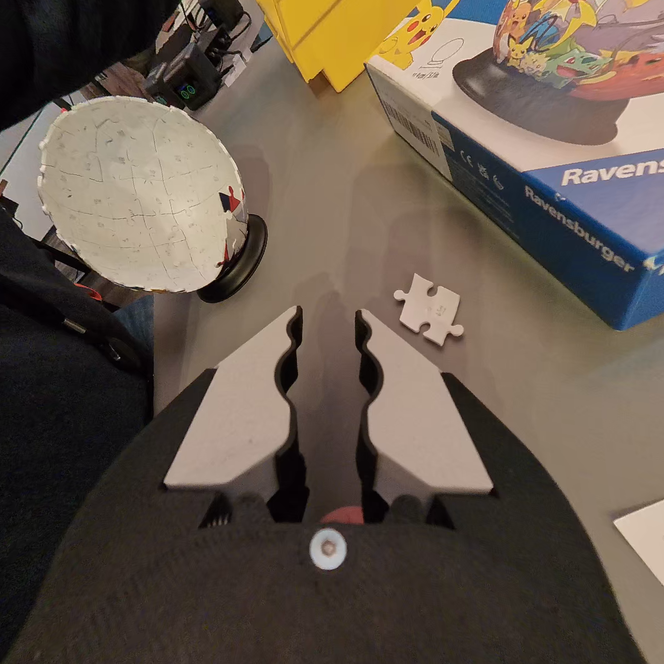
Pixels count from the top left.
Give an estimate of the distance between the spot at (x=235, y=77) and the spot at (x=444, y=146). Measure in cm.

~48.7cm

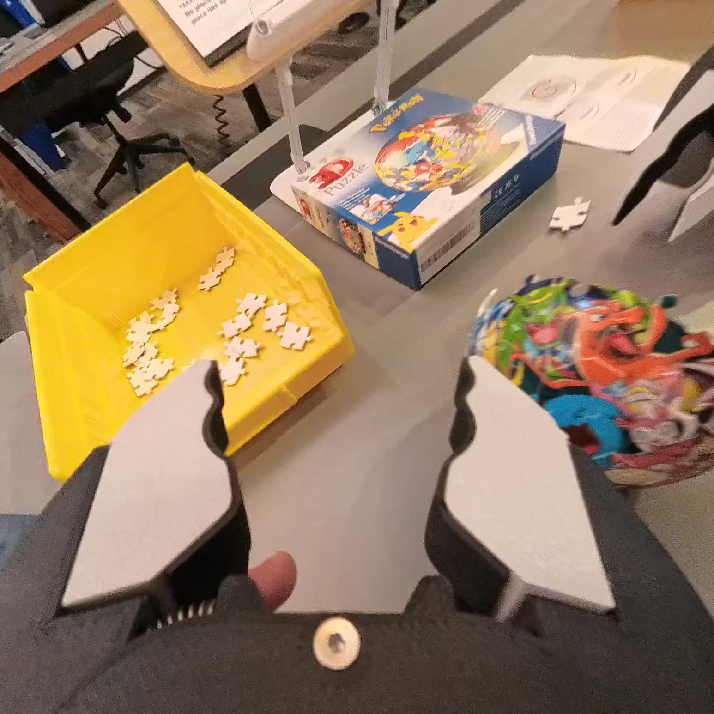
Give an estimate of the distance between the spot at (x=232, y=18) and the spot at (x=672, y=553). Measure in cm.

~50.1cm

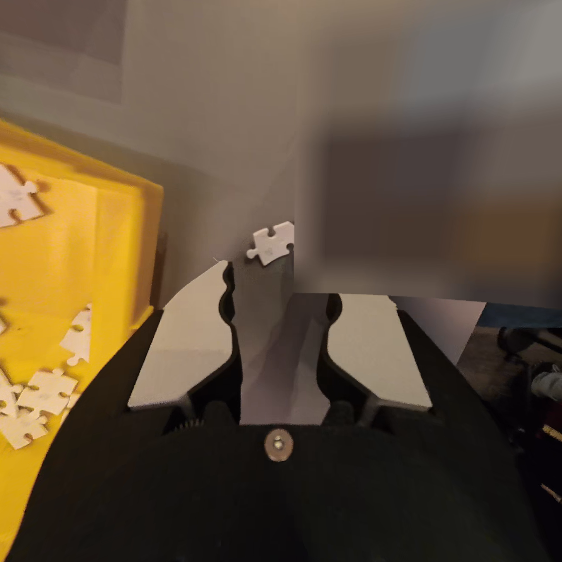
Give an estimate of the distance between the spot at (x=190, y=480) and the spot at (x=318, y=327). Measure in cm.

~14.6cm

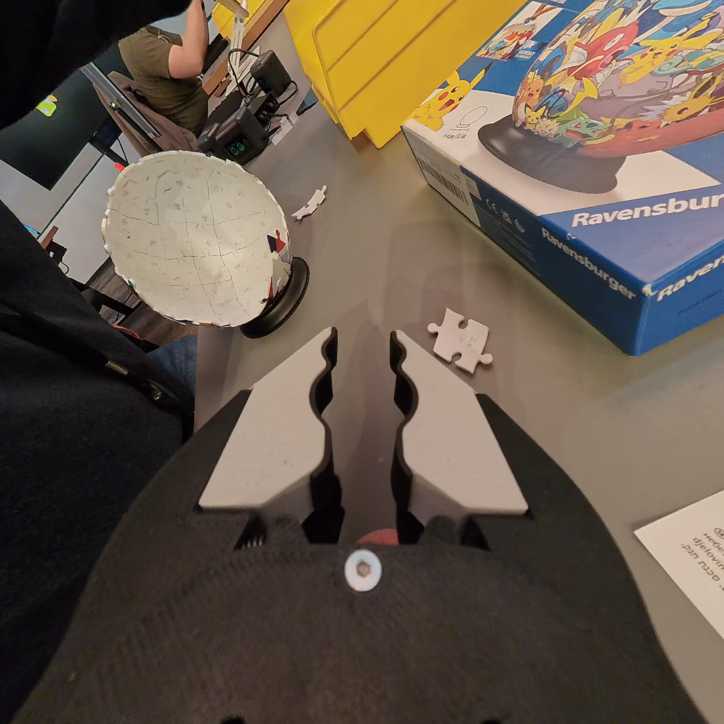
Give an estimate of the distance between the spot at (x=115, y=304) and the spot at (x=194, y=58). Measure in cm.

~224.3cm

